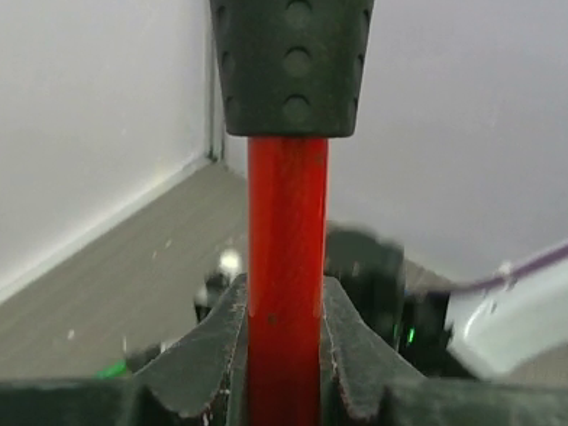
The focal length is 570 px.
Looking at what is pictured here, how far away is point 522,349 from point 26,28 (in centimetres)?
59.0

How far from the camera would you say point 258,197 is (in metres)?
0.089

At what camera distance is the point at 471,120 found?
2.452 feet

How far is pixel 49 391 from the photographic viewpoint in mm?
35

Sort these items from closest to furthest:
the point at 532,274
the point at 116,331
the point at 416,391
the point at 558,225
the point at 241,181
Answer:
the point at 416,391 < the point at 532,274 < the point at 116,331 < the point at 558,225 < the point at 241,181

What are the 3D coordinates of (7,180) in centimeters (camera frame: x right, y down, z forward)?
(-33.3, -3.9, 68.6)

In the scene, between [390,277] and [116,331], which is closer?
[390,277]

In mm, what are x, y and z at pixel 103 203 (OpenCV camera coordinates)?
(-268, -14, 848)

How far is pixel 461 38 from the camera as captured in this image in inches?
27.64

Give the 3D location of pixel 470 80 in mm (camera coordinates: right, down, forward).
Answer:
(237, -168, 723)

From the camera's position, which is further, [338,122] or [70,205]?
[70,205]

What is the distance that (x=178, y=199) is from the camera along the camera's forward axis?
90.5cm

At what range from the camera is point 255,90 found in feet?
0.266

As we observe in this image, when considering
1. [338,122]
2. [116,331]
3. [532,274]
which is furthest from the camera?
[116,331]

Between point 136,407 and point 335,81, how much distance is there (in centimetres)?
5.6

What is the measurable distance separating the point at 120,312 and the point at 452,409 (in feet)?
2.392

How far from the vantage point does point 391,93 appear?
79.3 cm

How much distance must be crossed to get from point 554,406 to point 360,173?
0.865m

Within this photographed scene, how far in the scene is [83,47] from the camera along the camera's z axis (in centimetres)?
70.5

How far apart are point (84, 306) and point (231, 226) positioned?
0.246 m

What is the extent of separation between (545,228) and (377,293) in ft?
1.496

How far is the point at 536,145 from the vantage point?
0.715 m

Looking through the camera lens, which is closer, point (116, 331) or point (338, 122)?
point (338, 122)
